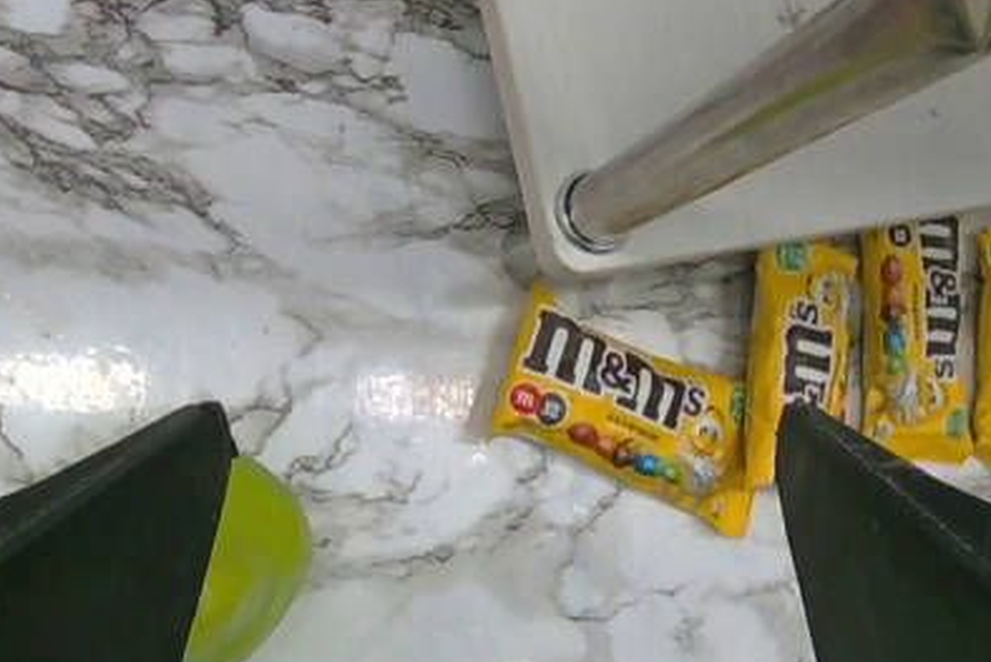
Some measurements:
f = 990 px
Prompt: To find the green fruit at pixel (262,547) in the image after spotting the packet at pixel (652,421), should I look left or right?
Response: Left

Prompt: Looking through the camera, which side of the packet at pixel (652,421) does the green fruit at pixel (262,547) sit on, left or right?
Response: Left

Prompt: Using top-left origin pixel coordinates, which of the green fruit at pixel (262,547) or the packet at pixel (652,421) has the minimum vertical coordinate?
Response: The packet

